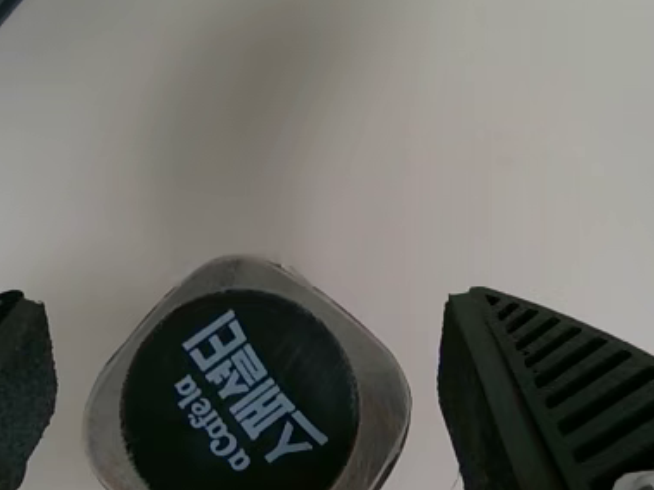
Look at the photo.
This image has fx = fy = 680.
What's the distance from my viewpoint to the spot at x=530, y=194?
29.7 centimeters
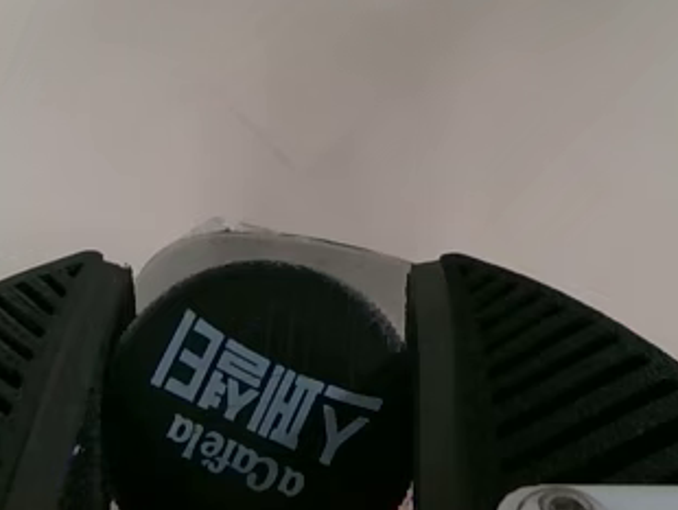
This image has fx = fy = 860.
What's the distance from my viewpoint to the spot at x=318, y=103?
32.4 centimeters
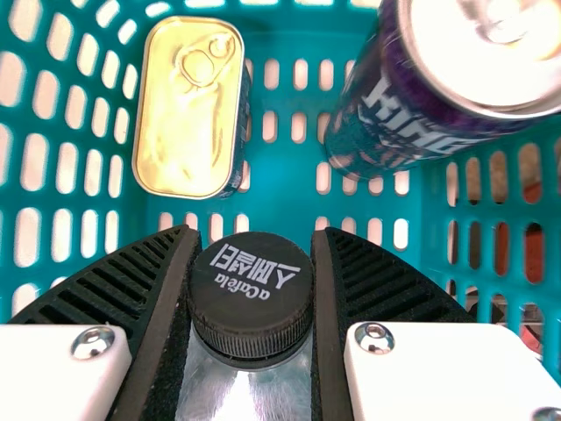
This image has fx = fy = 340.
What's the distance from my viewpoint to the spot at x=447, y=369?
6.0 centimeters
